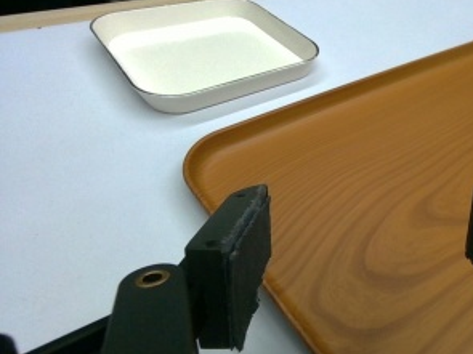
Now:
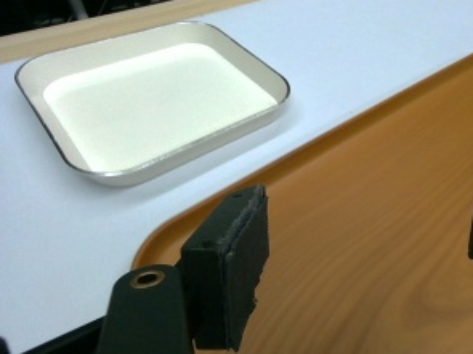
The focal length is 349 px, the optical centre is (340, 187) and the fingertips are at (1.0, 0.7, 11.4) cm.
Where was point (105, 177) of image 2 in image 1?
[161, 98]
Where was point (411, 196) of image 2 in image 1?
[419, 138]
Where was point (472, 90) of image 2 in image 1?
out of view
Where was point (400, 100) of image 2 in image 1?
[411, 68]
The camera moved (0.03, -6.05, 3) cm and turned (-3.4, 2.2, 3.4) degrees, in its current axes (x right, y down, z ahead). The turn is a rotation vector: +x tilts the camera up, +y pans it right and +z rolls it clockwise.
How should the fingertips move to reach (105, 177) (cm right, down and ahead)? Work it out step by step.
Match in image 1: (161, 98)
Lens distortion: small
Corrected for the turn = (161, 98) rotated by (3.4, -2.2, -3.4) degrees = (135, 85)
Disparity in y = 85 − 177 = -92 px
Pixels from centre = 85 − 187 = -102 px
Depth = (focal length × move down − pixels from centre × move ahead) / disparity = (349 × (-6.05) − (-102) × 3) / (-92) = (-2111.45 − (-306)) / (-92) = -1805.45 / (-92) = 19.6 cm
Right of the camera = (x − centre x) × depth / focal length = (105 − 340) × 19.6 / 349 = -13.2 cm
Down from the camera = (y − centre y) × depth / focal length = (177 − 187) × 19.6 / 349 = -0.6 cm
From the fingertips = (right, down, depth) − fingertips = (-13.2, -0.6, 19.6) − (1.0, 0.7, 11.4) = (-14.2, -1.3, 8.2) cm
Would the fingertips close on that exact spot? no
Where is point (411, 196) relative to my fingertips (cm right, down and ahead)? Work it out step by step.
Match in image 1: (419, 138)
Lens distortion: small
Corrected for the turn = (419, 138) rotated by (3.4, -2.2, -3.4) degrees = (402, 113)
Disparity in y = 113 − 196 = -83 px
Pixels from centre = 113 − 187 = -74 px
Depth = (focal length × move down − pixels from centre × move ahead) / disparity = (349 × (-6.05) − (-74) × 3) / (-83) = (-2111.45 − (-222)) / (-83) = -1889.45 / (-83) = 22.8 cm
Right of the camera = (x − centre x) × depth / focal length = (411 − 340) × 22.8 / 349 = 4.6 cm
Down from the camera = (y − centre y) × depth / focal length = (196 − 187) × 22.8 / 349 = 0.6 cm
From the fingertips = (right, down, depth) − fingertips = (4.6, 0.6, 22.8) − (1.0, 0.7, 11.4) = (3.6, -0.1, 11.4) cm
Would the fingertips close on that exact spot? no
